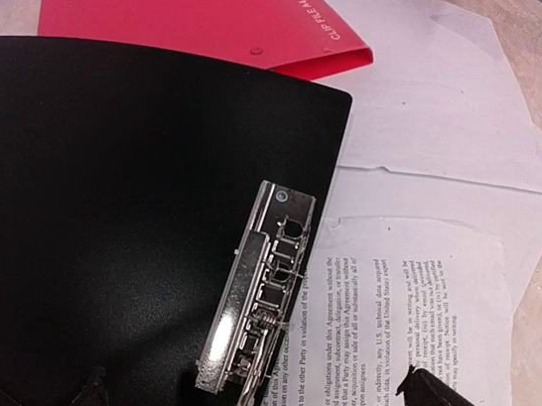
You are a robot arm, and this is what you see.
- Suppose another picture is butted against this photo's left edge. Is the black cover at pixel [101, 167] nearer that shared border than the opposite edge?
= yes
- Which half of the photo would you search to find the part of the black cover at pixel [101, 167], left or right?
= left
